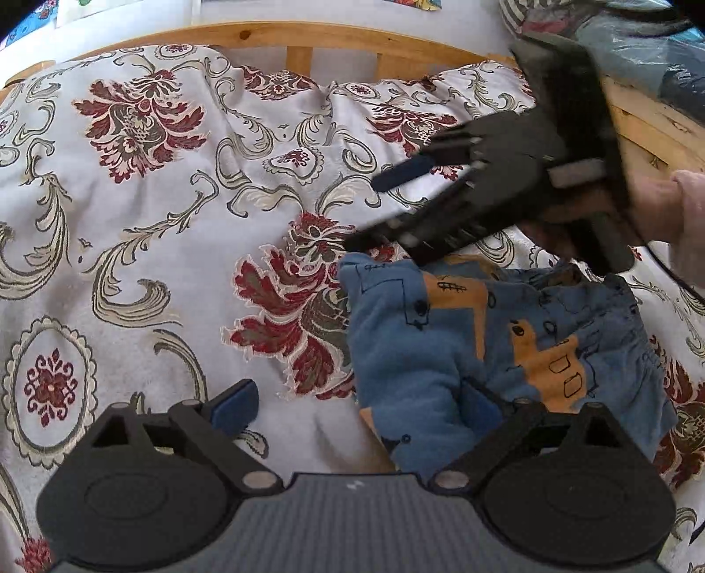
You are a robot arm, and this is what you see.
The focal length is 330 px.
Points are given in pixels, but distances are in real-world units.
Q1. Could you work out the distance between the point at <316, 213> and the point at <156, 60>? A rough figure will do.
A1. The distance is about 33 centimetres.

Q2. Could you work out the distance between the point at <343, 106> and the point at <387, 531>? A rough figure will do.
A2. The distance is about 46 centimetres.

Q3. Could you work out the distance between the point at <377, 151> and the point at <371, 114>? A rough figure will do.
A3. The distance is about 11 centimetres.

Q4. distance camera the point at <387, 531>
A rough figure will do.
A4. About 5 centimetres from the camera.

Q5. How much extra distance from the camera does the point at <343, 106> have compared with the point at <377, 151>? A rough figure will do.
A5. Close to 5 centimetres.

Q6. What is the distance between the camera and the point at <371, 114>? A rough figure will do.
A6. It's 40 centimetres away.

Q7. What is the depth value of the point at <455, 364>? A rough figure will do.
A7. 14 centimetres, roughly.

